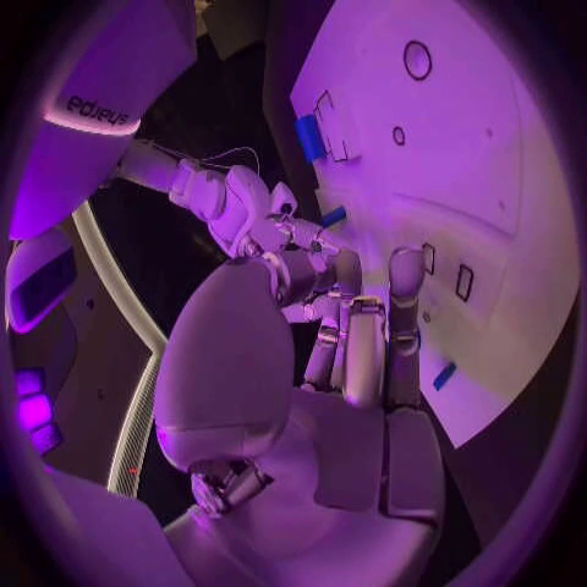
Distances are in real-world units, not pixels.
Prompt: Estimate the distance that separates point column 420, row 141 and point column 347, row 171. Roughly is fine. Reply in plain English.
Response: The distance is about 0.13 m.

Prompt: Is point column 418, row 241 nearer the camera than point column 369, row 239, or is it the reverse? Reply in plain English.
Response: That would be point column 418, row 241.

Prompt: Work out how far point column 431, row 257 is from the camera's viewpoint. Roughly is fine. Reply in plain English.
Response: The camera is 0.11 m from point column 431, row 257.

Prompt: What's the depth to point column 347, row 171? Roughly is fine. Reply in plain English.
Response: About 0.20 m.

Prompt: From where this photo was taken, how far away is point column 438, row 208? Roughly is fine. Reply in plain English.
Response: The camera is 0.09 m from point column 438, row 208.

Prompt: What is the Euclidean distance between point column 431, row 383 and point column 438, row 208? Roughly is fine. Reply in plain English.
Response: About 0.18 m, straight-line.

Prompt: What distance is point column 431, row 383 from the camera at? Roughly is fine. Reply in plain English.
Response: I'd say 0.16 m.

